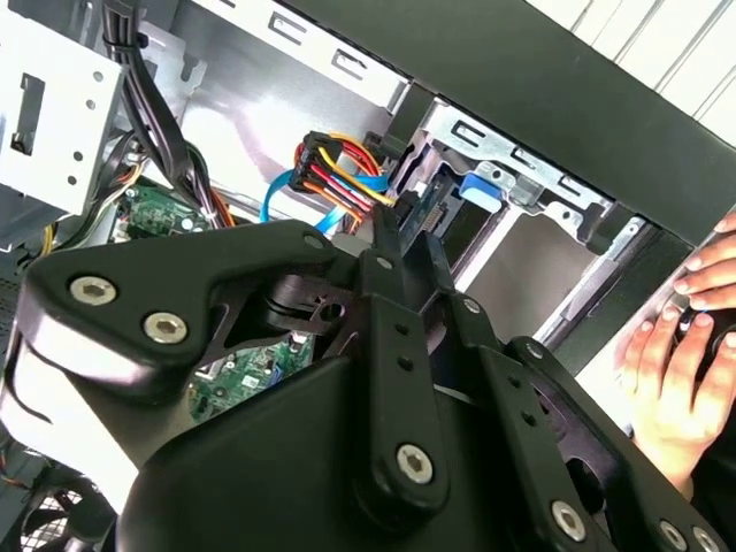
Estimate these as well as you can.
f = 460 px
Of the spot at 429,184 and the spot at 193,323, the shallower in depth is the spot at 193,323.
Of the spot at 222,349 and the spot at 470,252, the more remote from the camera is the spot at 470,252.
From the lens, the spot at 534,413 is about 8.8 cm away.
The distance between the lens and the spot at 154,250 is 8.1 cm.
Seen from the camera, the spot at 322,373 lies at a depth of 8.3 cm.
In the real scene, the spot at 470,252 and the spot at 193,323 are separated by 15.0 cm, point to point.
